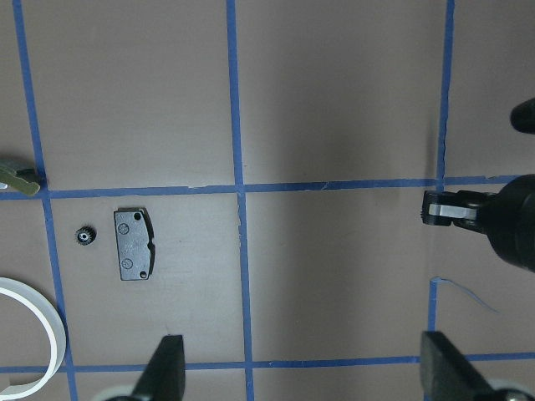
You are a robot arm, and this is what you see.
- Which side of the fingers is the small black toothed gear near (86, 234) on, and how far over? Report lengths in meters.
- Approximately 0.236 meters left.
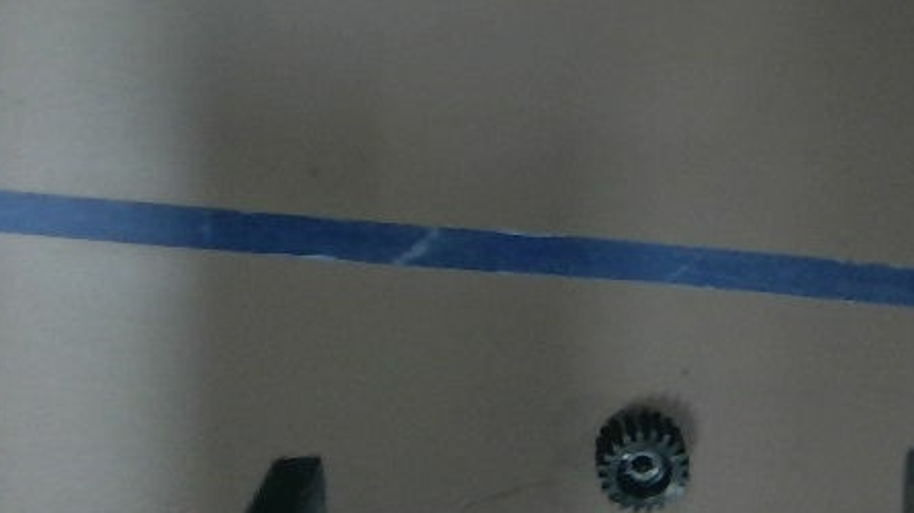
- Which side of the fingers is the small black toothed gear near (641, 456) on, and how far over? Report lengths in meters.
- Approximately 0.012 meters right.
